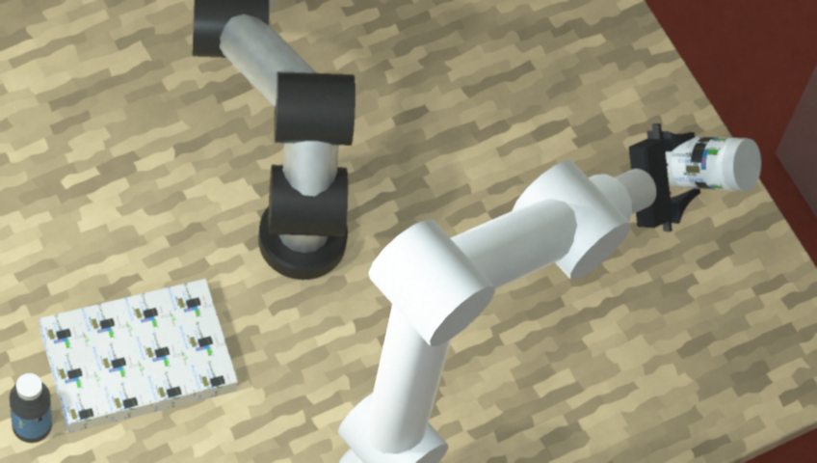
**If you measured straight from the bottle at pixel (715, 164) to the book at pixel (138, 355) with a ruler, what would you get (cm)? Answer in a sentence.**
My estimate is 78 centimetres.

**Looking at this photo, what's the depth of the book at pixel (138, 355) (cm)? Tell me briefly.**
About 325 centimetres from the camera.

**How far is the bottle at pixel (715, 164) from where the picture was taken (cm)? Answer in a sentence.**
That's 302 centimetres.

